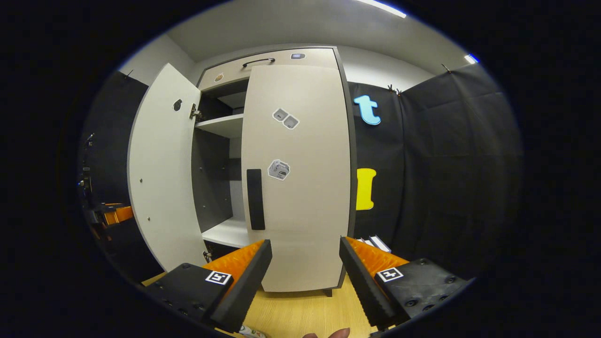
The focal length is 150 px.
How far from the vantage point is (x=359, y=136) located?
3.106 feet

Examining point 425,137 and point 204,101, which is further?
point 425,137

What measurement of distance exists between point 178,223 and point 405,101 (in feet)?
5.035

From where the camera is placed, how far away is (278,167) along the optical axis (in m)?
0.346

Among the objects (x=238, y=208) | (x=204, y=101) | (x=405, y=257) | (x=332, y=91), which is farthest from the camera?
(x=405, y=257)

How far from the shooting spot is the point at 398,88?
3.151ft

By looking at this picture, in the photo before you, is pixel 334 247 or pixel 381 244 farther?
pixel 381 244

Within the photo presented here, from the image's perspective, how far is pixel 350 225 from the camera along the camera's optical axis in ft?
1.146

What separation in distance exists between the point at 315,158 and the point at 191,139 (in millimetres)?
387

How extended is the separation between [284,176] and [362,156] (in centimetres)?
76.7

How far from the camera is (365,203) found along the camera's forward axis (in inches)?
37.97

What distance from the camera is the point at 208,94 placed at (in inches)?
15.87

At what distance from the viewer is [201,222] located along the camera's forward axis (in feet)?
1.355

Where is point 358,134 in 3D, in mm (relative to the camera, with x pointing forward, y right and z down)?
(946, 387, -295)

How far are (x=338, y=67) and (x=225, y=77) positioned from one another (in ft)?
1.216

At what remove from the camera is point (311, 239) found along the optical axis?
350mm

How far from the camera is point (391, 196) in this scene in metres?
0.959

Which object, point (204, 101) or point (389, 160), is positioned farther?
point (389, 160)

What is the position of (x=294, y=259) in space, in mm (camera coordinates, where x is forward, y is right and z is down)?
(352, -20, 275)

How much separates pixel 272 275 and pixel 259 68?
72.7 cm

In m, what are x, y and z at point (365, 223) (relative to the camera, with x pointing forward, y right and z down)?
(0.968, 0.464, 0.420)

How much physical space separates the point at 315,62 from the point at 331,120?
25.2 centimetres

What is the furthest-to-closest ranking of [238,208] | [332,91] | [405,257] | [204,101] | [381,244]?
[405,257], [238,208], [381,244], [204,101], [332,91]
